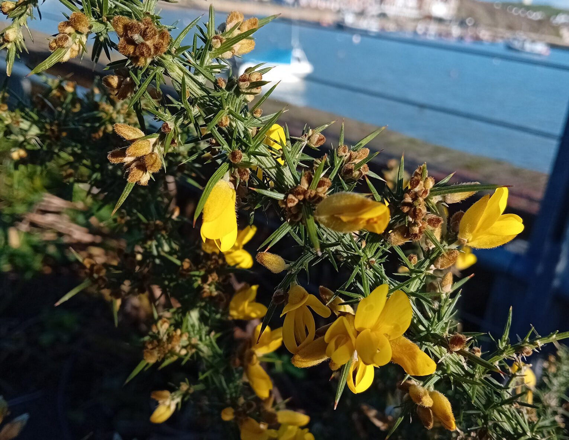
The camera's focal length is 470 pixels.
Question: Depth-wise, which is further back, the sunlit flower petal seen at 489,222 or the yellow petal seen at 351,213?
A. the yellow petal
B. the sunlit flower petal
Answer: B.

